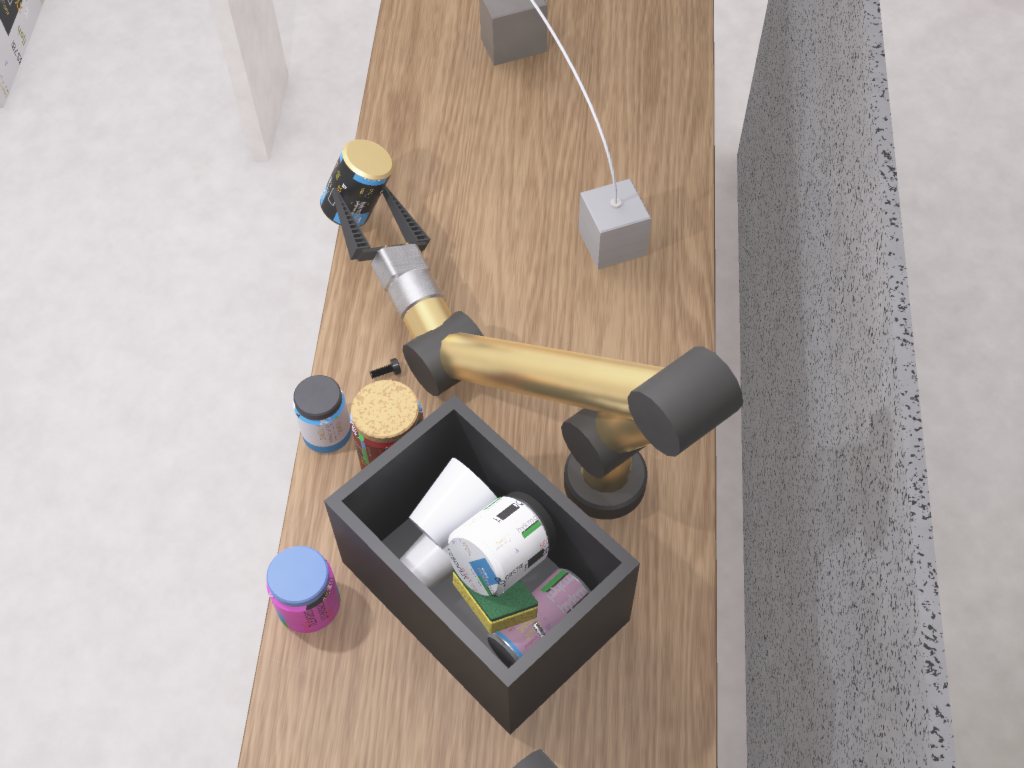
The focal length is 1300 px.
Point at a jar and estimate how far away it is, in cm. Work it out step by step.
Position in the image: (501, 543)
Edge pixels: (459, 576), (546, 511)
Span in pixels = √((546 - 459)² + (576 - 511)²) = 109 px
True span ≈ 12.4 cm
Depth = focal length × true span / span in pixels = 1300 × 12.4 / 109 = 147.9 cm
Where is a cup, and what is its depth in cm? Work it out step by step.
Position in the image: (451, 502)
Edge pixels: (422, 531), (476, 476)
Span in pixels = √((476 - 422)² + (531 - 476)²) = 77 px
True span ≈ 8.9 cm
Depth = focal length × true span / span in pixels = 1300 × 8.9 / 77 = 150.3 cm
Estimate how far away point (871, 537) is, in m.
1.44
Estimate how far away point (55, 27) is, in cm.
325.0
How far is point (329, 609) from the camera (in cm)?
153.2
